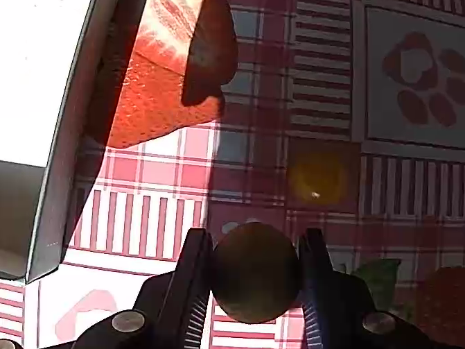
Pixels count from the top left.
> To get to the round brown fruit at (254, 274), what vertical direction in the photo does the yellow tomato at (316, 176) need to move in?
down
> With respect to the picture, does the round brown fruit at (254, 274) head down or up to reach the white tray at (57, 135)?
up
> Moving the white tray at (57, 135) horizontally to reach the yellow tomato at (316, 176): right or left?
right
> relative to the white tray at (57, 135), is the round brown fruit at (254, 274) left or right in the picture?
right
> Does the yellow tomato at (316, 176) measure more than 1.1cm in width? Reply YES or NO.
YES
